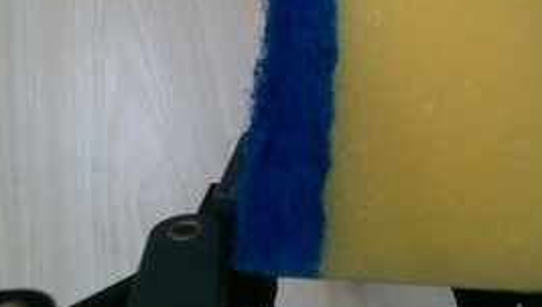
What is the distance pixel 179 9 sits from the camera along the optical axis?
203mm

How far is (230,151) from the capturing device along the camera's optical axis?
184 millimetres

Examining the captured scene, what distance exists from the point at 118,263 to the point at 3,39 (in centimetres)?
11.8

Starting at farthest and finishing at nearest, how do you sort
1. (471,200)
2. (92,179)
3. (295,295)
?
(92,179)
(295,295)
(471,200)

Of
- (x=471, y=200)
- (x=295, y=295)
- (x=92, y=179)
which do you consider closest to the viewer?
(x=471, y=200)

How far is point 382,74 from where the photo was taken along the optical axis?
60mm

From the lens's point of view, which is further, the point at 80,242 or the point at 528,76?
the point at 80,242

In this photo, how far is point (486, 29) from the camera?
58 millimetres

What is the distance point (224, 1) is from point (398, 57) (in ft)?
0.517

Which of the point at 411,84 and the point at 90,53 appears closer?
the point at 411,84

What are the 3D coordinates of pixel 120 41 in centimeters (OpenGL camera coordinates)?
(-6.7, 5.1, -20.3)

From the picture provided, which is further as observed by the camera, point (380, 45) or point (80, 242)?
point (80, 242)

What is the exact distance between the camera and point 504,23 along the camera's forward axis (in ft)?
0.190

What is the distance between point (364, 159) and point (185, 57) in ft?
0.501

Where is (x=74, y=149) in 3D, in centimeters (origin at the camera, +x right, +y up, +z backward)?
(-8.2, 0.2, -19.3)

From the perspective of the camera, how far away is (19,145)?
196mm

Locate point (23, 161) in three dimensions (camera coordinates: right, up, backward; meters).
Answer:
(-0.103, -0.003, -0.194)

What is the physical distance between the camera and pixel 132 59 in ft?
0.655

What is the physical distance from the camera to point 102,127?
0.635ft

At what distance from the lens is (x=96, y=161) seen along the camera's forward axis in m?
0.190

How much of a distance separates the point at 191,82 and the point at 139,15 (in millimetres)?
43

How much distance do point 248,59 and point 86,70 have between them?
7.2 cm
